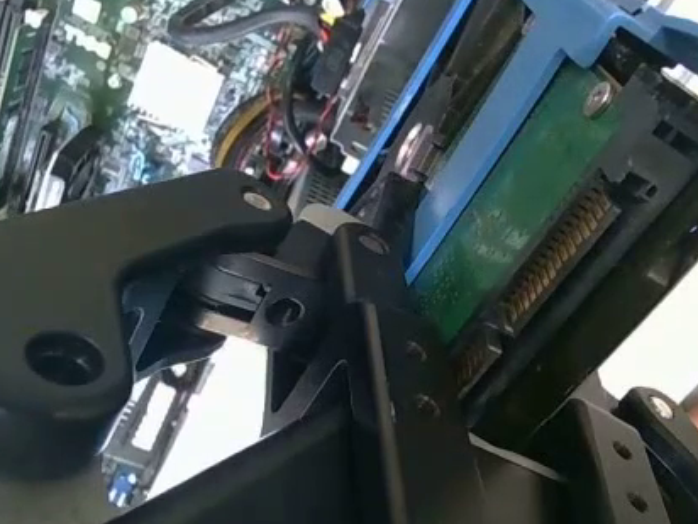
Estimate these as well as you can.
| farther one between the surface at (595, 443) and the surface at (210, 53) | the surface at (210, 53) |
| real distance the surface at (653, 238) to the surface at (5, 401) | 78 mm |
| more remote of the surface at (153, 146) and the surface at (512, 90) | the surface at (153, 146) |
